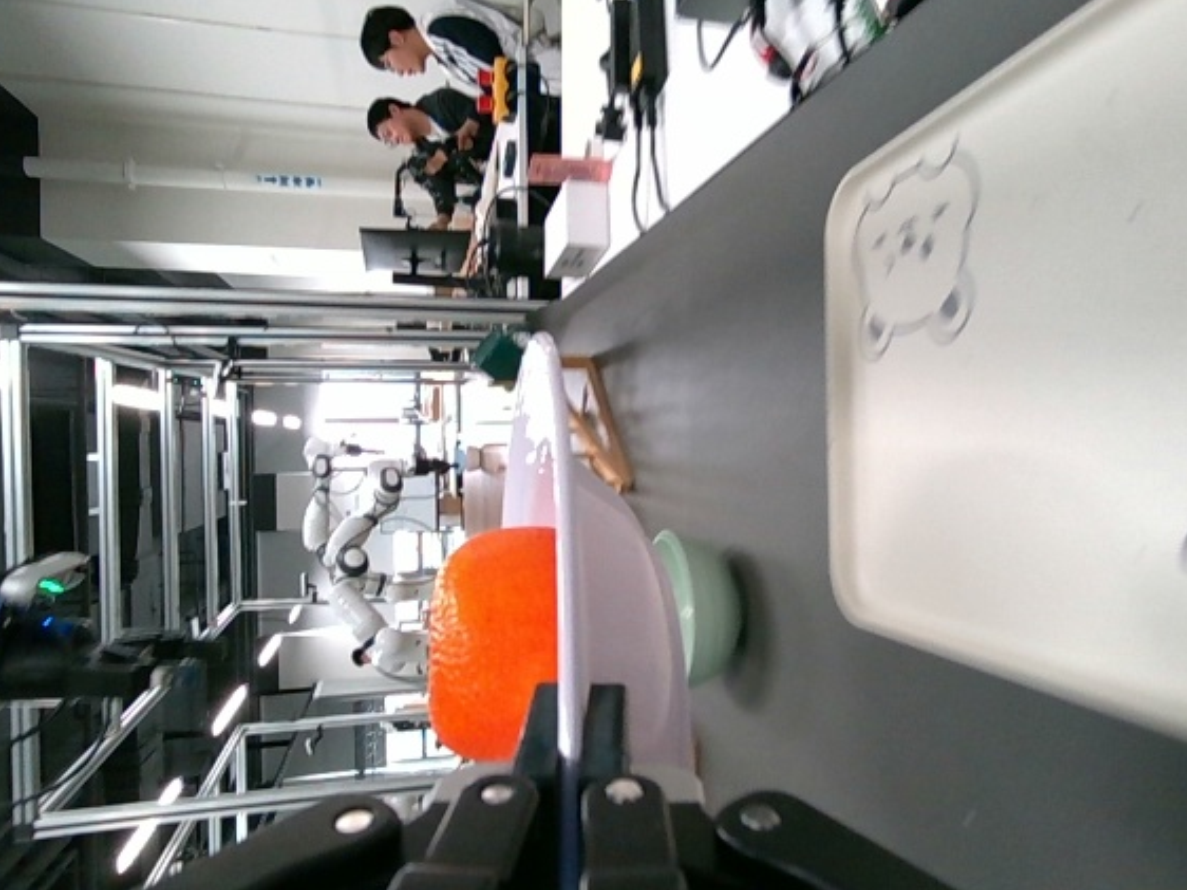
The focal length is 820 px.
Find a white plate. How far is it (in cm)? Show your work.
Position in the image: (1061, 373)
Edges: (1057, 30), (1057, 692)
Span in pixels = 692 - 30 = 662 px
Real span ~ 27.1 cm
Distance from the camera = focal length * real span / span in pixels = 820 * 27.1 / 662 = 33.6 cm
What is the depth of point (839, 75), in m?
0.525
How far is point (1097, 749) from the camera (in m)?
0.322
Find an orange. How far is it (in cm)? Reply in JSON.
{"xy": [493, 605], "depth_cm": 18.9}
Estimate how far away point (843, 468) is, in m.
0.503
